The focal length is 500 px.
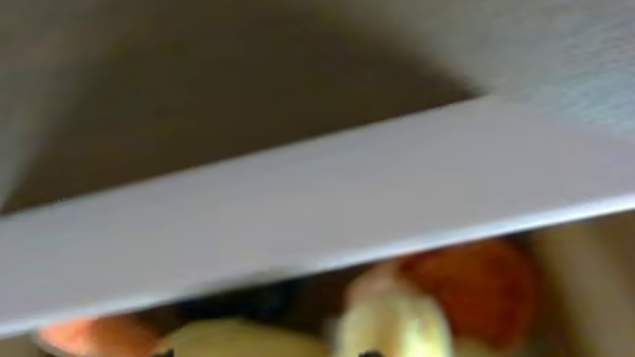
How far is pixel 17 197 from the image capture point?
0.572 ft

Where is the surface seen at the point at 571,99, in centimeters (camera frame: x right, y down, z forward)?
(8.2, -2.5, 17.0)

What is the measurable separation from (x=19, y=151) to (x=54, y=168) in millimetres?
14

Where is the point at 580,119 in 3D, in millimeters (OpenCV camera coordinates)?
(86, -19, 172)

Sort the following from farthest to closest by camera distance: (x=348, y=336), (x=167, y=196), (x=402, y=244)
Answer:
(x=167, y=196)
(x=348, y=336)
(x=402, y=244)

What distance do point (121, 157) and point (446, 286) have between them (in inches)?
4.68

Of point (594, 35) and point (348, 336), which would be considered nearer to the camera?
point (348, 336)

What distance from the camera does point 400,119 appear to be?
16.8 centimetres

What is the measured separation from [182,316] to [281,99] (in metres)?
0.08

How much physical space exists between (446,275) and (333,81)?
73 mm

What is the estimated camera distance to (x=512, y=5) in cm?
16.3

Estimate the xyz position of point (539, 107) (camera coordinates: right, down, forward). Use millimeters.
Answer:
(72, -23, 170)

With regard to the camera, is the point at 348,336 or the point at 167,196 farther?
the point at 167,196

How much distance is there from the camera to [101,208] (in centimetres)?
15.3

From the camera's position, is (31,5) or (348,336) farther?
(31,5)

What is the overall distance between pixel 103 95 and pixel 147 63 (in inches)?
0.77

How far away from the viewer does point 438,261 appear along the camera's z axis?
0.16 metres

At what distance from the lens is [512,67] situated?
167 millimetres

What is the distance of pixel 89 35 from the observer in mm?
162

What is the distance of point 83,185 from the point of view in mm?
174

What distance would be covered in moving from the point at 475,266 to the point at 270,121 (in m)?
0.08

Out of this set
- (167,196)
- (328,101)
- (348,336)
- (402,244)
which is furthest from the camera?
(328,101)

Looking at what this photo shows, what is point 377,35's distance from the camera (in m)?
0.16
